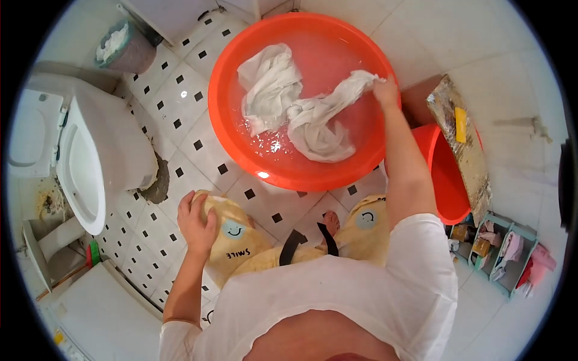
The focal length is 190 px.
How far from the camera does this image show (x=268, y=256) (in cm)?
40.6

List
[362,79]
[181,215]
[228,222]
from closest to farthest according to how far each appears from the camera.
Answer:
[181,215], [228,222], [362,79]

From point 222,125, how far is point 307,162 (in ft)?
1.048

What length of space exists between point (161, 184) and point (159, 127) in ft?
0.877

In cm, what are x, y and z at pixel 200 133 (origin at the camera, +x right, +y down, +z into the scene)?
(-37.8, -21.3, 68.4)

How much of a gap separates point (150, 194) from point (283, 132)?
0.706 metres

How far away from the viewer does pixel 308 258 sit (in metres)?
0.398

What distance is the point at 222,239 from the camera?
1.294 feet

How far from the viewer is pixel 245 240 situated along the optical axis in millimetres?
442

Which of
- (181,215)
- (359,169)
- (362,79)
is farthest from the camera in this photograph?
(359,169)

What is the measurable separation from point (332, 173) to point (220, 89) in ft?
1.623

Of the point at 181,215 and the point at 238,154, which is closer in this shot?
the point at 181,215

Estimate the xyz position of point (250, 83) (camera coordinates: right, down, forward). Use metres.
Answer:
(-0.152, -0.377, 0.603)

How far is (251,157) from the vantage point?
630mm

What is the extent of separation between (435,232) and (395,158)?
17.0 cm

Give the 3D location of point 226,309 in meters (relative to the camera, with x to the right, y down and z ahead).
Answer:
(-0.100, 0.195, 0.227)

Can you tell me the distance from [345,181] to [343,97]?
1.026 ft

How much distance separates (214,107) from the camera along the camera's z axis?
536mm

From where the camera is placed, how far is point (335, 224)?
0.749m

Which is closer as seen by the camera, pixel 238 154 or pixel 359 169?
pixel 238 154

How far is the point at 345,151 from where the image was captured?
0.663 meters

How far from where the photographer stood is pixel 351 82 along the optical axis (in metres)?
0.572
